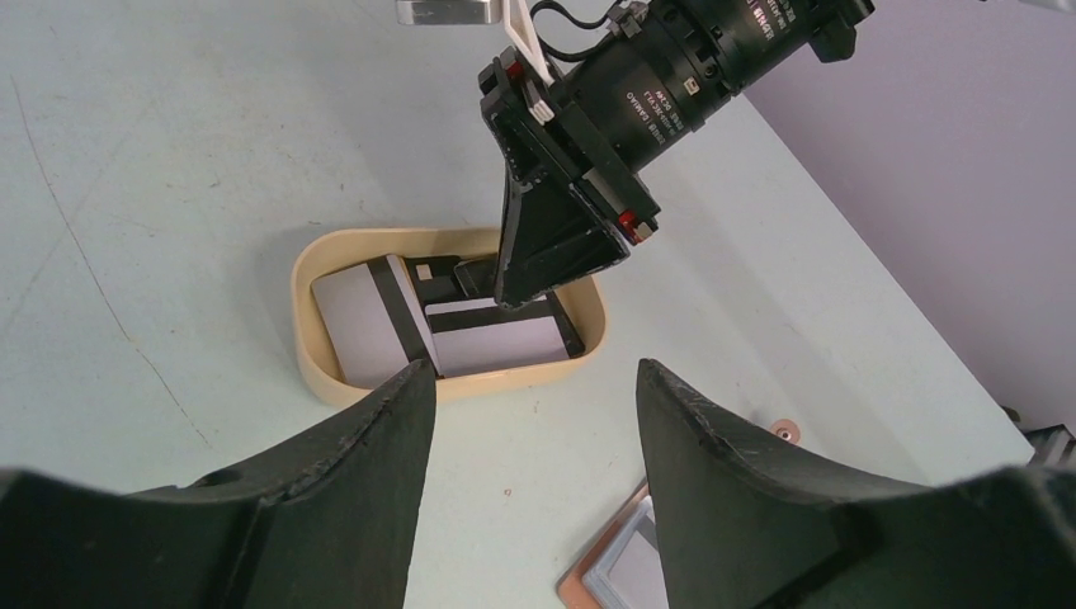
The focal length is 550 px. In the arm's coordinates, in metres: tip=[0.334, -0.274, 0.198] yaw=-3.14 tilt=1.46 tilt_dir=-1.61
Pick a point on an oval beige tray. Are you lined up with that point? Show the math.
Oval beige tray: at (345, 248)
Going straight down, the gripper lands at: (406, 511)
Gap right in the image ≈ -0.060 m
Gap up in the image ≈ 0.139 m
Image right, in the arm's axes = (cos(yaw), sin(yaw)) = (cos(-3.14), sin(-3.14)) = (-1.000, -0.002)
Image up, in the arm's axes = (-sin(yaw), cos(yaw)) = (0.002, -1.000)
Move = gap right × image right + gap up × image up = -0.060 × (-1.000, -0.002) + 0.139 × (0.002, -1.000) = (0.060, -0.139) m
New position = tip + move = (0.334, -0.274) + (0.060, -0.139) = (0.394, -0.413) m
Distance to move = √(0.060² + (-0.139)²) = 0.151 m
Lined up (within 0.02 m)? 0.151 ≥ 0.02, so no
